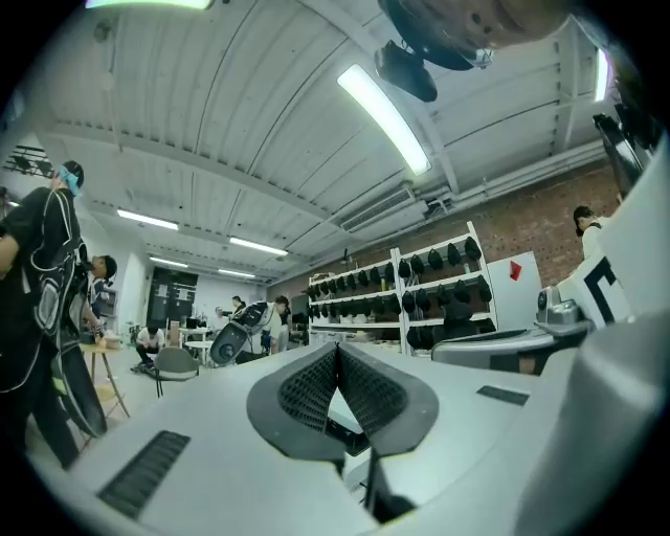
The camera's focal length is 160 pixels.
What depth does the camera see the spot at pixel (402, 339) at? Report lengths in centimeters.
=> Estimated at 180.0 cm.
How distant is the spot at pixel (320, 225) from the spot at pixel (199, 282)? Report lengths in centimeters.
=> About 433.9 cm apart.
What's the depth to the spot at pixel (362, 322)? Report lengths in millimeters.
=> About 2379 mm.
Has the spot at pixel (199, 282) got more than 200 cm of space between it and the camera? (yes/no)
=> Yes.
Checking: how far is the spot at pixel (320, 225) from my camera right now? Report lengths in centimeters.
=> I'd say 300.2 cm.
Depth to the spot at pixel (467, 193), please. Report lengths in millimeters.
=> Close to 1708 mm.
